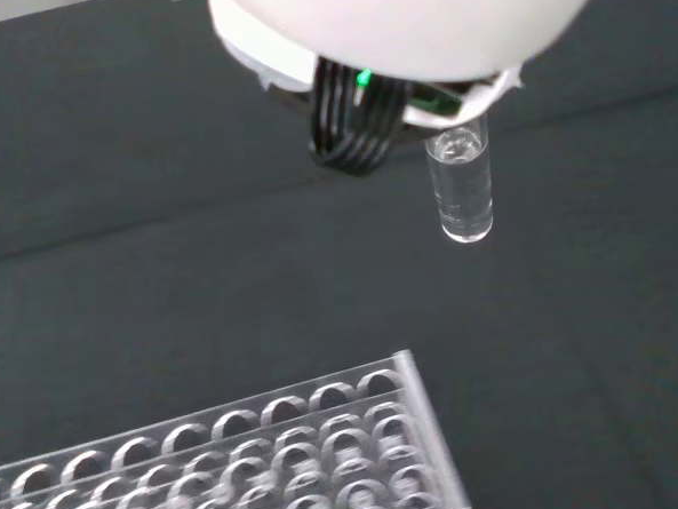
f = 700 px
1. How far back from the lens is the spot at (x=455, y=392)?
15.8 in from the camera.
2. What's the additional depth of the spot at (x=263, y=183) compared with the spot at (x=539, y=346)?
About 4.2 in further away.
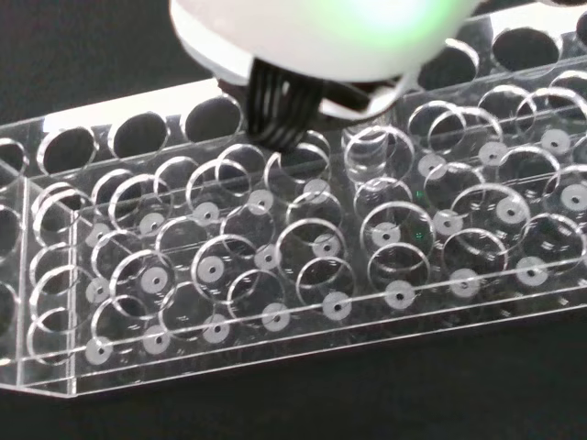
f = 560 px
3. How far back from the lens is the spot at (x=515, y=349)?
7.9 in from the camera.
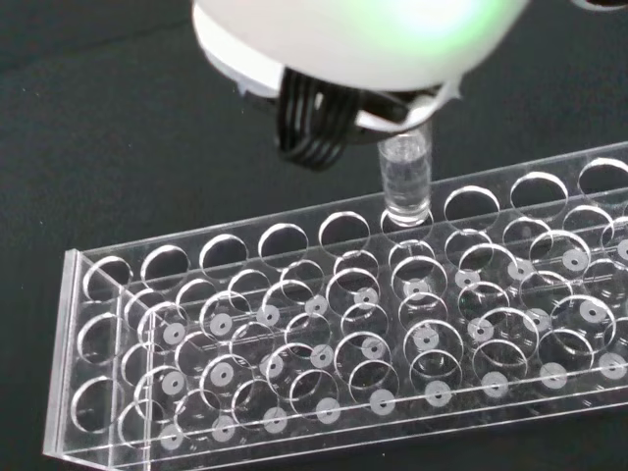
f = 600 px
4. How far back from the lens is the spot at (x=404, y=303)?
10.7 in from the camera.
